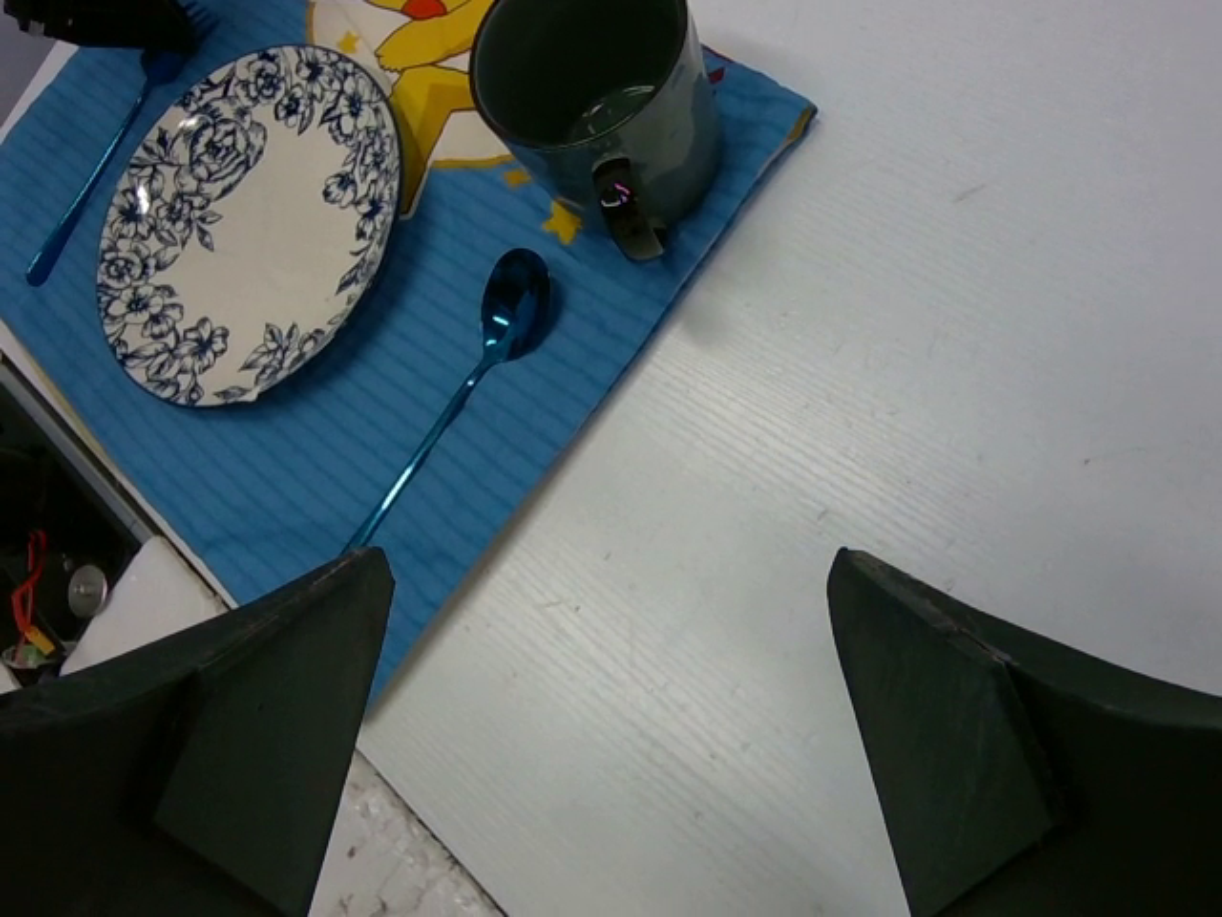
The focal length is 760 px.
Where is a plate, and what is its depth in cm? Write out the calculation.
Location: (249, 228)
Endpoints: (137, 381), (360, 66)
Apparent span = √((360 − 137)² + (381 − 66)²) = 386 px
Actual span ≈ 21.4 cm
Distance from the camera = focal length × actual span ÷ apparent span = 760 × 21.4 ÷ 386 = 42.1 cm
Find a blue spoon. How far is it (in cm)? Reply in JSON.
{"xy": [516, 316], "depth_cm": 34.3}
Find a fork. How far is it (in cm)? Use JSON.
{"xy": [163, 65], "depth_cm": 48.9}
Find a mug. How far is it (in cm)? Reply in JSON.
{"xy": [592, 86], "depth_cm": 35.4}
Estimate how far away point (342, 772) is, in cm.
12.4
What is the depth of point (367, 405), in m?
0.383
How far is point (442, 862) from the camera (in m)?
0.328
